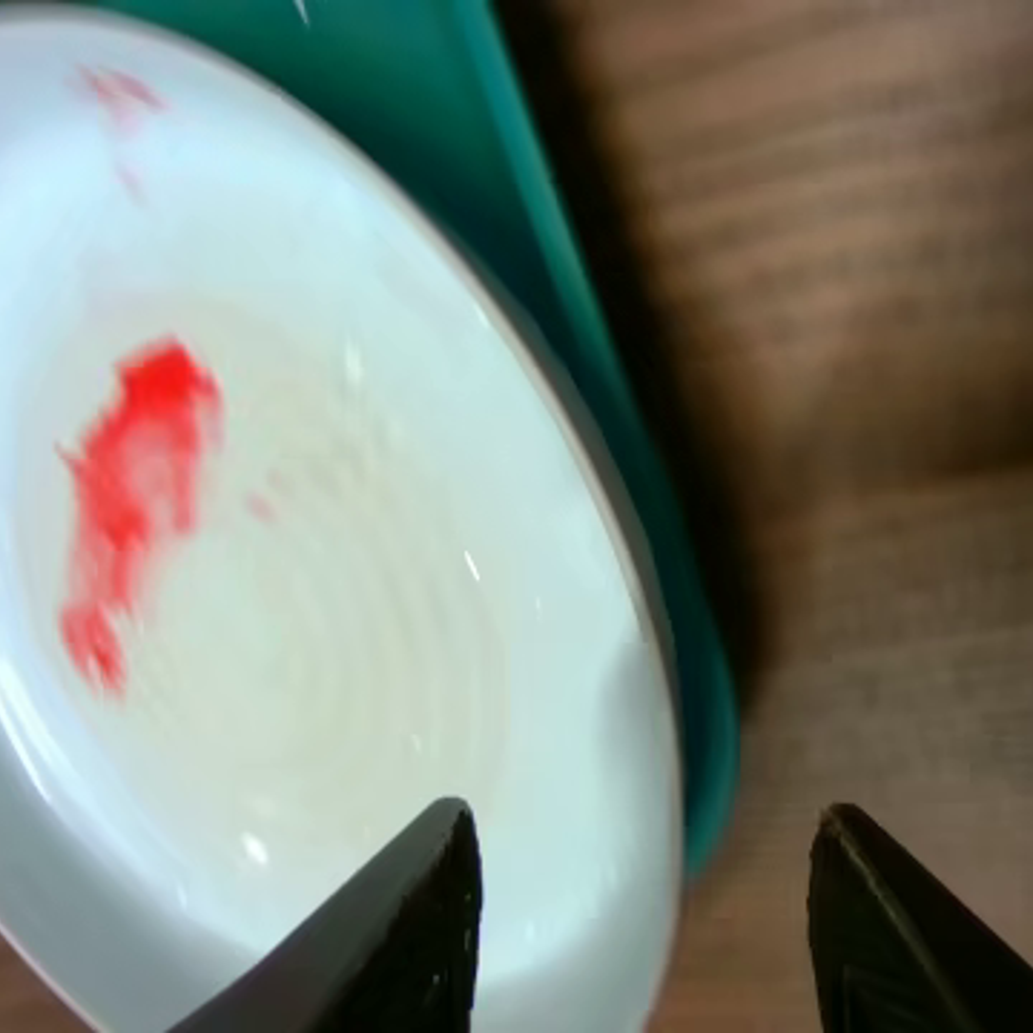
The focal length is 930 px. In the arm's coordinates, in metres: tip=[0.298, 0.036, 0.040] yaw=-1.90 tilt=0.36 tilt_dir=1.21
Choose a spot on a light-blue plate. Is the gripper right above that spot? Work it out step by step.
Light-blue plate: pixel (305, 575)
Spot straight below the gripper: (761, 621)
Gap right in the picture ≈ -0.070 m
Gap up in the picture ≈ 0.000 m
Picture right, in the arm's axes = (cos(yaw), sin(yaw)) = (cos(-1.90), sin(-1.90)) = (-0.323, -0.946)
Picture up, in the arm's axes = (-sin(yaw), cos(yaw)) = (0.946, -0.323)
Move = gap right × picture right + gap up × picture up = -0.070 × (-0.323, -0.946) + 0.000 × (0.946, -0.323) = (0.023, 0.066) m
Target = tip + move = (0.298, 0.036) + (0.023, 0.066) = (0.321, 0.102) m
Distance to move = √(0.023² + 0.066²) = 0.070 m
Lined up (within 0.02 m)? 0.070 ≥ 0.02, so no
